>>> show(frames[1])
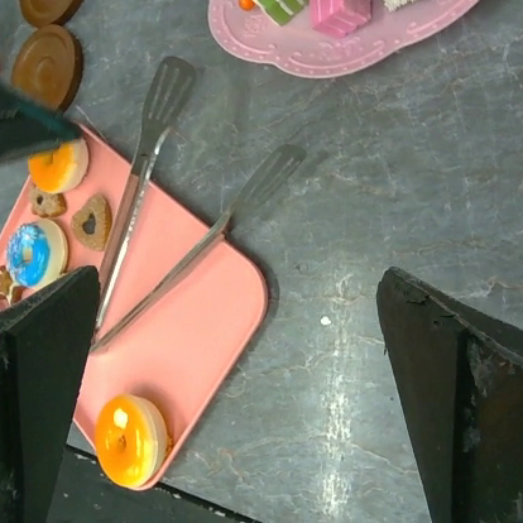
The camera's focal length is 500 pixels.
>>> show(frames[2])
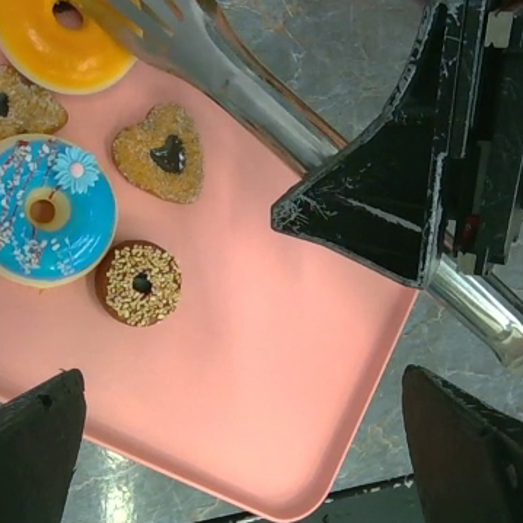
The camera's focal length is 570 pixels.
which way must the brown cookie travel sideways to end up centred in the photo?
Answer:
right
